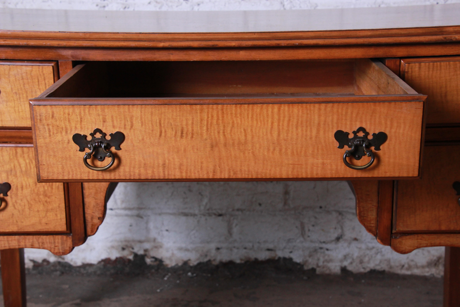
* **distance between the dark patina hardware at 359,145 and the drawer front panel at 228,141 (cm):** 22
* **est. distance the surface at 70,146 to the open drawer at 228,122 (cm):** 27
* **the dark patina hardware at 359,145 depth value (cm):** 105
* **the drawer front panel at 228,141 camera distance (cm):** 106
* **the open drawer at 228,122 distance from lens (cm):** 105
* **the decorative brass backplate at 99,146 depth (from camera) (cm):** 106
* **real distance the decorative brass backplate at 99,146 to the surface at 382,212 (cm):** 61
